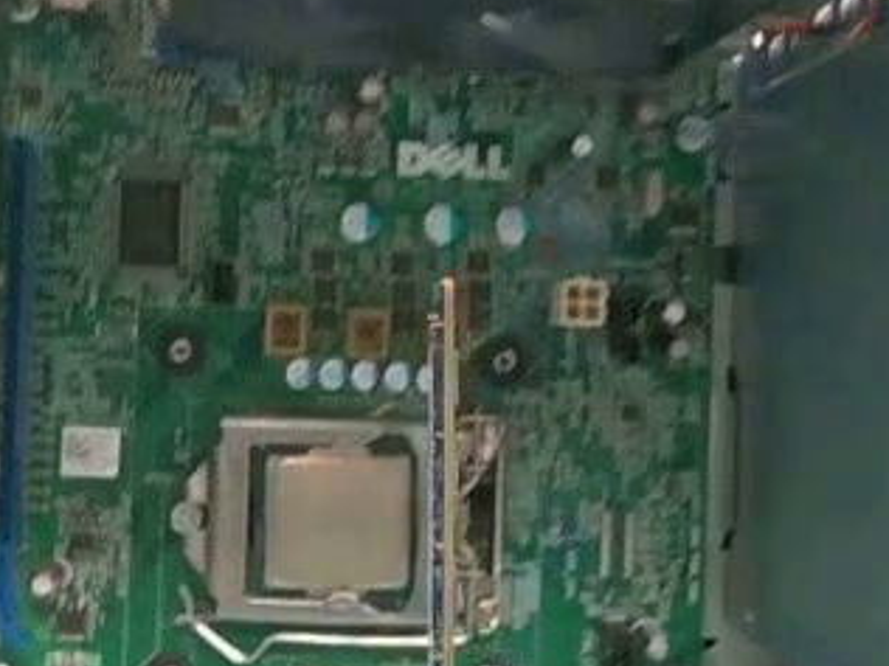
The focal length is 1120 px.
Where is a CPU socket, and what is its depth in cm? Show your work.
Position in the image: (316, 501)
Edges: (309, 420), (309, 625)
Span in the image = 625 - 420 = 205 px
Real span ≈ 4.6 cm
Distance from the camera = focal length * real span / span in the image = 1120 * 4.6 / 205 = 25.1 cm
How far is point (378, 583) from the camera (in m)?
0.253
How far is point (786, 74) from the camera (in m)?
0.250
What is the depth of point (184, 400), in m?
0.256
